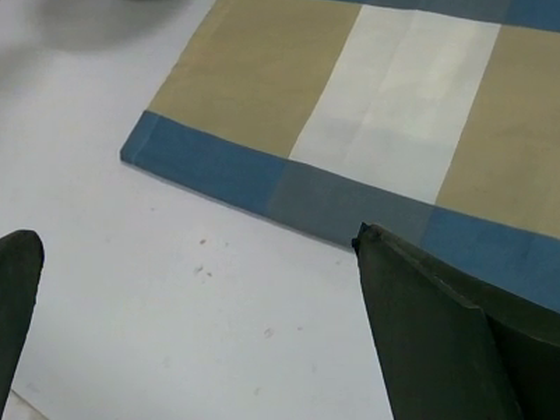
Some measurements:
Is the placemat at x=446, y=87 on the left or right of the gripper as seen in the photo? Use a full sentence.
Relative to the gripper, the placemat is on the right.
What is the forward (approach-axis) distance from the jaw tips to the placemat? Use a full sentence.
The approach-axis offset between the TCP and the placemat is 293mm.
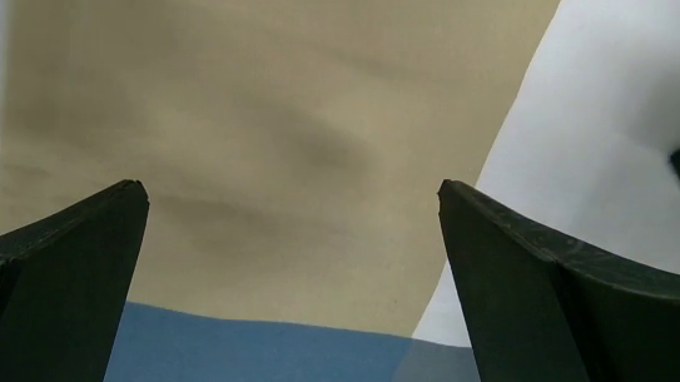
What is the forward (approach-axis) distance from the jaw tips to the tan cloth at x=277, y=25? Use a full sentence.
The approach-axis offset between the TCP and the tan cloth is 46mm.
